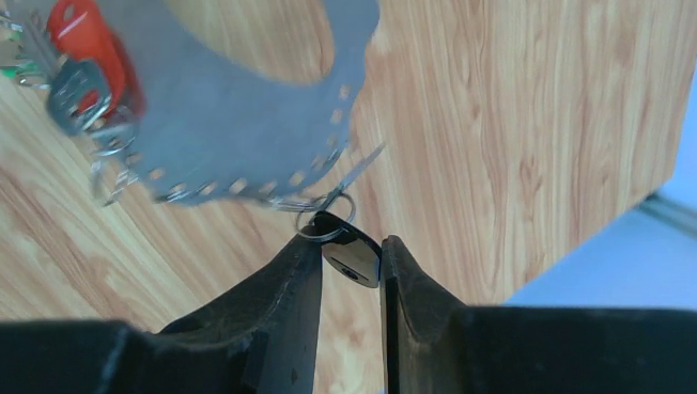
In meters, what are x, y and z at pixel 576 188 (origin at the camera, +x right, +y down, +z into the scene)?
(0.260, -0.010, 0.508)

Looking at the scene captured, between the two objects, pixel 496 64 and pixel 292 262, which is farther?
pixel 496 64

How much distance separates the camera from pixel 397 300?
88 millimetres

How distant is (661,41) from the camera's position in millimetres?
460

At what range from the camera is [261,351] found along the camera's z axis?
68 millimetres

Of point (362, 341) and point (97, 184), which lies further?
point (362, 341)

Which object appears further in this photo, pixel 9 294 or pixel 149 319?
pixel 149 319

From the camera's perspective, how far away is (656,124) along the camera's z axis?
533mm

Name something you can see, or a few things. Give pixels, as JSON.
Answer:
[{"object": "small dark tag", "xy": [357, 264]}, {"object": "hoop", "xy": [243, 158]}]

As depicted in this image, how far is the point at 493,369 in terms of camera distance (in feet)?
0.104

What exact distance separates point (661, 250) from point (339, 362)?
0.474 m

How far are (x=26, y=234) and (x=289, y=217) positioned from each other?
153 millimetres

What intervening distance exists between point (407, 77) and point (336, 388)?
30.2 centimetres

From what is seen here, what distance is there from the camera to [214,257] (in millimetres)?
318

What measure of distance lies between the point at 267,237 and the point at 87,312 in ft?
0.392

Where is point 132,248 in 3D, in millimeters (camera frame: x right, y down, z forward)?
(-132, 31, 287)

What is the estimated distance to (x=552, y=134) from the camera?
0.440 meters

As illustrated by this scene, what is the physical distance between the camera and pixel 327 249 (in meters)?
0.141
